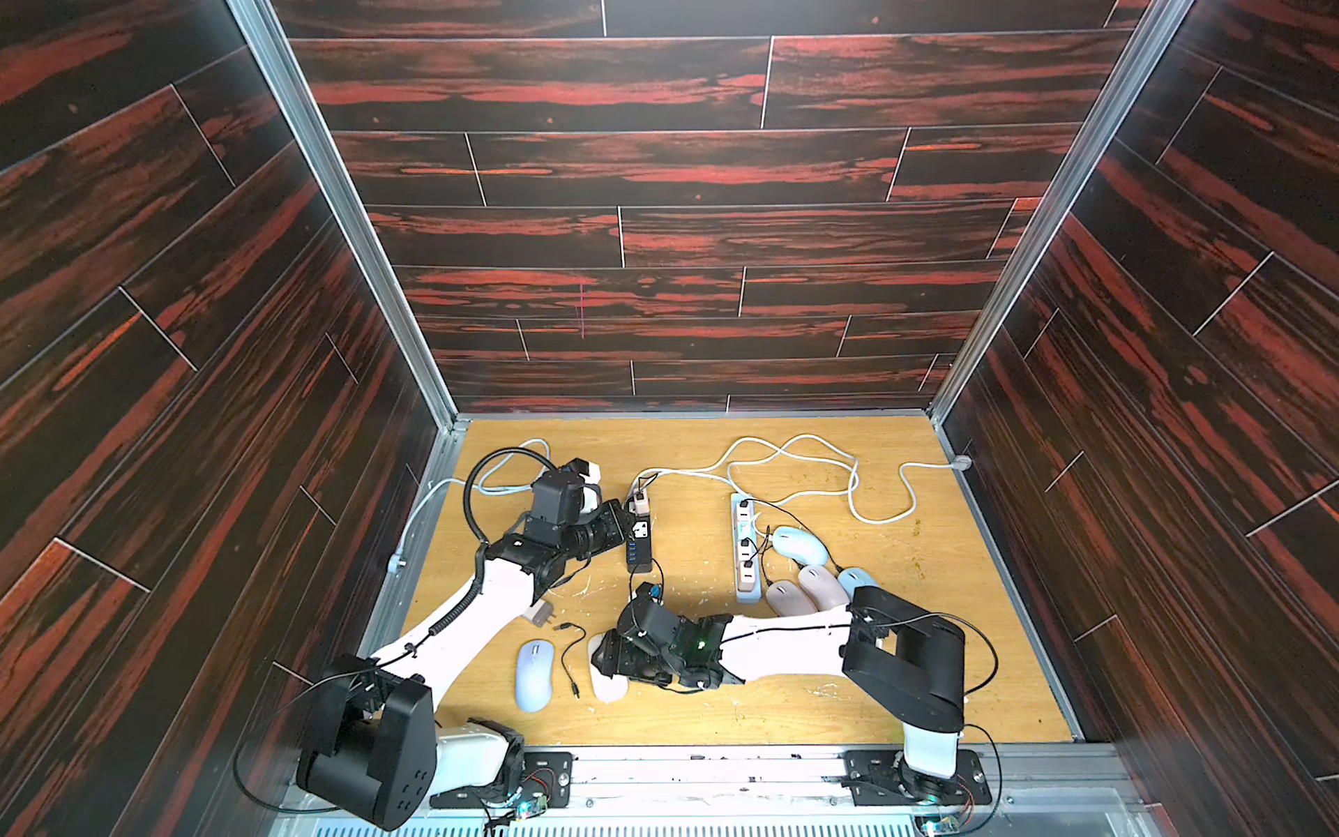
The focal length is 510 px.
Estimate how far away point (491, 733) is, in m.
0.630
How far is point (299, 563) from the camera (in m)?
0.766
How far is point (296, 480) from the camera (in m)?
0.768
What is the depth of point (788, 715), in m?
0.815
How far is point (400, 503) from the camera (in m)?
1.063
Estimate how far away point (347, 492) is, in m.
0.900
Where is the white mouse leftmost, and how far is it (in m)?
(535, 658), 0.838 m
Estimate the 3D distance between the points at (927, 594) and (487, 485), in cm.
90.3
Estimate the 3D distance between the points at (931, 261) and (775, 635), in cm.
77.8
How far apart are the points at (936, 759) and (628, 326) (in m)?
0.874
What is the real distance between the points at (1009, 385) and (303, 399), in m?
1.253
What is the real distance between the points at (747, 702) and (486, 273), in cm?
89.9
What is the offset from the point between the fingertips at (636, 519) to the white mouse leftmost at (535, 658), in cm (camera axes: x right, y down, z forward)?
-16.5, 22.5, -1.1
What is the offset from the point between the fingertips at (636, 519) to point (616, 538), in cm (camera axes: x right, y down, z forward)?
-2.2, 1.6, -10.5
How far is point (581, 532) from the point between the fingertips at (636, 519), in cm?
15.2
